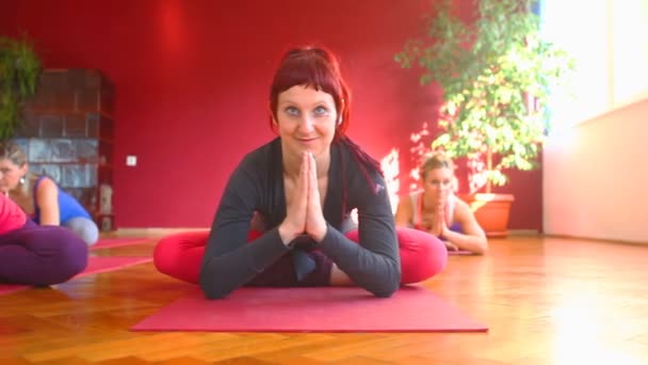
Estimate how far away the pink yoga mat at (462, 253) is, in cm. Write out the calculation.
Edges: (447, 253), (474, 253)
Physical size ≈ 14.1 cm
Apparent size = 474 − 447 = 27 px
Focal length ≈ 610 px
Depth = focal length × physical size ÷ apparent size = 610 × 14.1 ÷ 27 = 318.6 cm
